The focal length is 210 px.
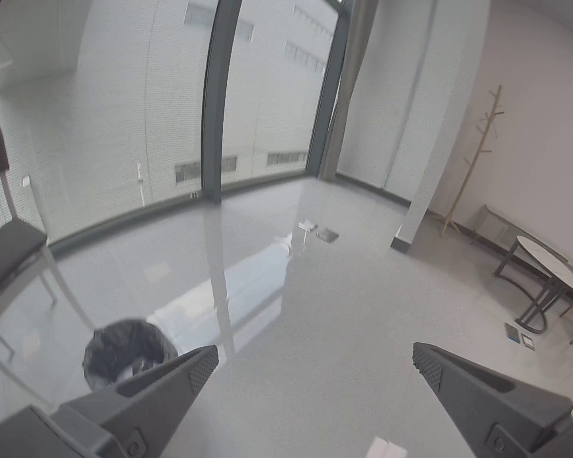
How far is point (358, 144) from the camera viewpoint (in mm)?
2397

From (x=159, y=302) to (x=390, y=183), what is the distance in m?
2.57

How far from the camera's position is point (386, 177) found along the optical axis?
2356 millimetres

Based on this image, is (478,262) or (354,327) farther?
(478,262)

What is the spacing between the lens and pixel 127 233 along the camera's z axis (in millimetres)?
1117

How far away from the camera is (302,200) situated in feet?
6.15

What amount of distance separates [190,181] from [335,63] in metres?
2.01

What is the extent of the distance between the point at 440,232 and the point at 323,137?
174.4cm

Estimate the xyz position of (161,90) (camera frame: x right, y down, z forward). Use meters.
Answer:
(-0.792, -0.858, 1.059)

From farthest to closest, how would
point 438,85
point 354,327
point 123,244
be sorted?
point 438,85, point 123,244, point 354,327

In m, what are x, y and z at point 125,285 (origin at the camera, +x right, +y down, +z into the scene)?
(-0.753, 0.242, 0.809)

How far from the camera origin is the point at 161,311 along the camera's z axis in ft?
2.41

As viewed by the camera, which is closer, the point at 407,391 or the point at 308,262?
the point at 407,391

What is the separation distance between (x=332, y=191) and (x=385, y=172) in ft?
2.49

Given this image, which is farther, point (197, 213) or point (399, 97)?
point (399, 97)

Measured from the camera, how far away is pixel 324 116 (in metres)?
2.29

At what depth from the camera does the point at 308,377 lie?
0.59m

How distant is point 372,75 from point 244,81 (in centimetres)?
154.9

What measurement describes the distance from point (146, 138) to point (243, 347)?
1.32m

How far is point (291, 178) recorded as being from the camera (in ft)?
7.86

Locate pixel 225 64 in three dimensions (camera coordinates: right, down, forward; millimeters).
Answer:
(-418, -1066, 1132)

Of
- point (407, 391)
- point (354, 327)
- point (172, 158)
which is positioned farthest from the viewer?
point (172, 158)

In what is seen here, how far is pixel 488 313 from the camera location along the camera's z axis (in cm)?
85.8
